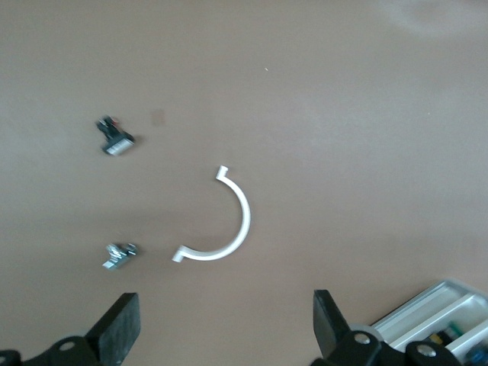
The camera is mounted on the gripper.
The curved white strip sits 537 mm from the camera.
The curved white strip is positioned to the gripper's left.
